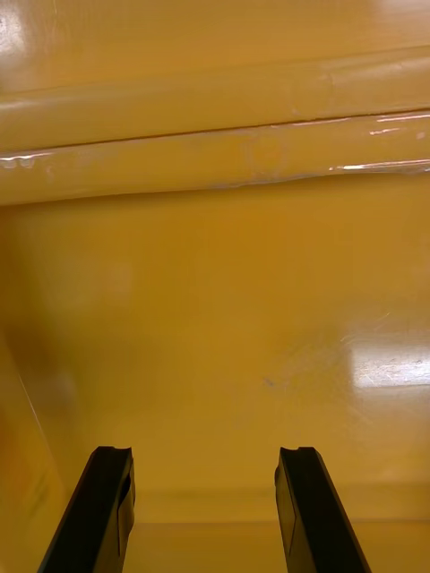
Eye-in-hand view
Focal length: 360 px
How much farther into the scene does point (182, 571) lie than point (70, 219) in centimeters?
Answer:
about 7.4 centimetres
How much farther into the scene does point (124, 200) lie than point (366, 169) in centimeters?
Answer:
about 6.8 centimetres
How much farther into the scene does the yellow bin at pixel (216, 295) lie than point (337, 152) in centimeters?
Answer:
about 9.1 centimetres
How far into the scene is point (130, 276), counting from the camera in centimeters?
Answer:
about 19.2 centimetres
Where along the depth axis is point (261, 268), counting from the camera in centimeters?
Answer:
about 18.7 centimetres
Next, the distance between the yellow bin at pixel (216, 295) and point (130, 276). I need it in centimeters.
Answer:
about 4.8 centimetres
What distance separates point (182, 571) from point (261, 268) in centimeters?
Answer:
about 23.2 centimetres
